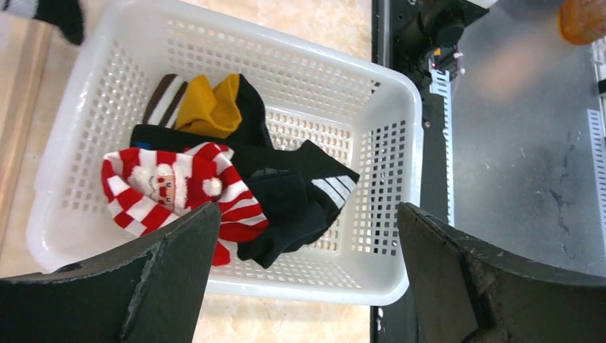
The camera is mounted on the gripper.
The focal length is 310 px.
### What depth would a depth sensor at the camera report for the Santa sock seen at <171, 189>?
0.292 meters

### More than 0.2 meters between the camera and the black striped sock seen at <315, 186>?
yep

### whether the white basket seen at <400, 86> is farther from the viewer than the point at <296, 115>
nope

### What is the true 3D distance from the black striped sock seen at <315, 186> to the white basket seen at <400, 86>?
0.158 meters

